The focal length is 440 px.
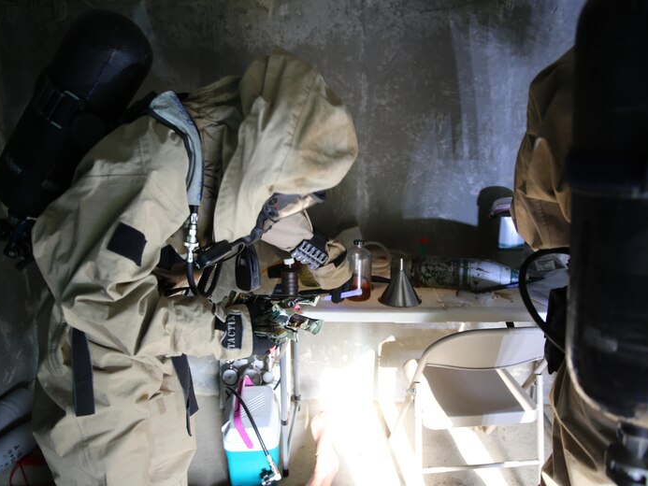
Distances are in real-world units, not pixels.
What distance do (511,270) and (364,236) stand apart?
66cm

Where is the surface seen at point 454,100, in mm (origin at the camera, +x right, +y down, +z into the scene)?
(559, -610, 1902)

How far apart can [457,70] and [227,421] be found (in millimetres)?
1743

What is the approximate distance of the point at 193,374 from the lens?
2.34 m

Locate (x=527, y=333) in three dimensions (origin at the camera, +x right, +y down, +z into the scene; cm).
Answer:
(65, 29, 141)

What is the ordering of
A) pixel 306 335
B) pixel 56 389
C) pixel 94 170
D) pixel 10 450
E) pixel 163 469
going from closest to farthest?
pixel 94 170, pixel 56 389, pixel 163 469, pixel 10 450, pixel 306 335

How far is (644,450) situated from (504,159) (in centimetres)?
155

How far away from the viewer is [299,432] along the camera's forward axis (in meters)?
2.11

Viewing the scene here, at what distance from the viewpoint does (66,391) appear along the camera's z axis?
119cm

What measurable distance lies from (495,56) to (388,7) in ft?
1.59

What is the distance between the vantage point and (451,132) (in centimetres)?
194

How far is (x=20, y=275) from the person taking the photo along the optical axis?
198cm

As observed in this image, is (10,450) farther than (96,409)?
Yes

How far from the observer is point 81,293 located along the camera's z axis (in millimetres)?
981

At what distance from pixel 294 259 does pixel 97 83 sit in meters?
0.83

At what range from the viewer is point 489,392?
5.49 ft

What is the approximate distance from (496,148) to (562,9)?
0.59 meters

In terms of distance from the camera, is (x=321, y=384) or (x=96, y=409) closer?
(x=96, y=409)

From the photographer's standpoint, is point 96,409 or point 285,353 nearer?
point 96,409

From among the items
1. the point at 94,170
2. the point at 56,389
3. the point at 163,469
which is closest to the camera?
the point at 94,170

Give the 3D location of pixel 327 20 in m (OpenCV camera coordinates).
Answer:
(0.02, -0.92, 1.84)

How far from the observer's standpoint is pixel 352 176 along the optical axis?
6.61 feet

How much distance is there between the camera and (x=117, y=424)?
118cm
